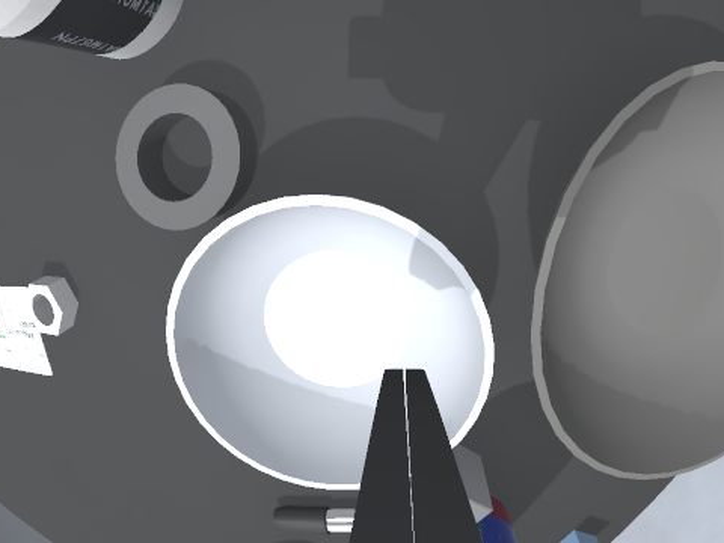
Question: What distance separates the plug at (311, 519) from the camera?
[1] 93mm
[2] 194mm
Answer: [2] 194mm

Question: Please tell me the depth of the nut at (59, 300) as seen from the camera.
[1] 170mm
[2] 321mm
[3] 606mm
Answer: [1] 170mm

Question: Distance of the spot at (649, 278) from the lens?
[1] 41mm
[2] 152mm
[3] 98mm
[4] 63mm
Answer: [2] 152mm

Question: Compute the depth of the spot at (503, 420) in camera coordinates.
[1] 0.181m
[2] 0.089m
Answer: [1] 0.181m

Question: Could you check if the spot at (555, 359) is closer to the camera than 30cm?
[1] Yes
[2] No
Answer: [1] Yes

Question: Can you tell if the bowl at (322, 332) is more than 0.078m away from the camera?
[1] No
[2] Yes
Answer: [2] Yes

